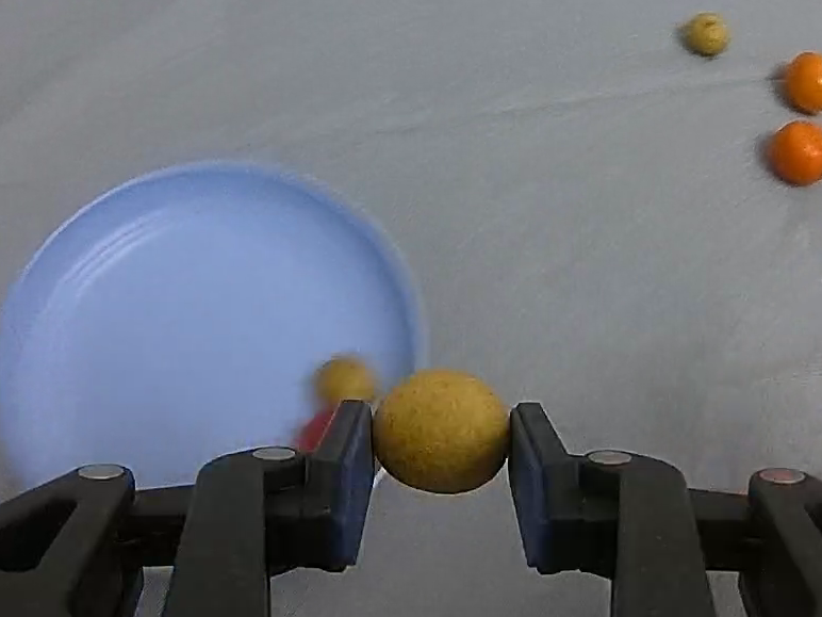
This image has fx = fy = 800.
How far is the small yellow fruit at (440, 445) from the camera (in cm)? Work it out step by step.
Real size ≈ 2.2 cm
Edge pixels: (440, 369), (440, 492)
Size in pixels = 492 - 369 = 123 px
Distance = focal length * real size / size in pixels = 800 * 2.2 / 123 = 14.3 cm
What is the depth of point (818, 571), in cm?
6.9
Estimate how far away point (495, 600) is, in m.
0.30
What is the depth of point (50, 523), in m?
0.08
